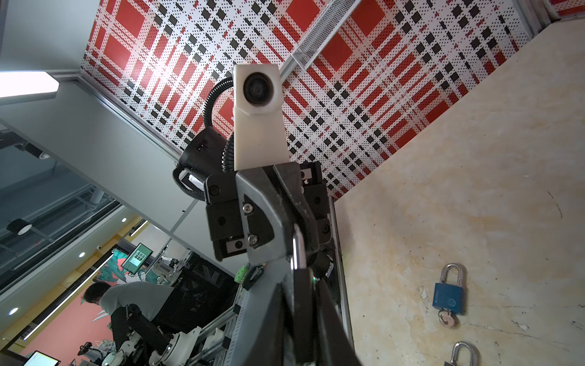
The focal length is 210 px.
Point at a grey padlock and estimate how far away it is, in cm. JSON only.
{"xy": [460, 345], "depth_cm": 27.2}
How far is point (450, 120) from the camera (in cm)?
56.2
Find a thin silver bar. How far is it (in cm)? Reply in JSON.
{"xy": [342, 287], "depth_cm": 48.5}
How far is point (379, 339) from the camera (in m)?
0.358
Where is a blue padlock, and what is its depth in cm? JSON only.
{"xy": [448, 299], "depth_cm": 30.4}
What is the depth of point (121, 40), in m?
0.640
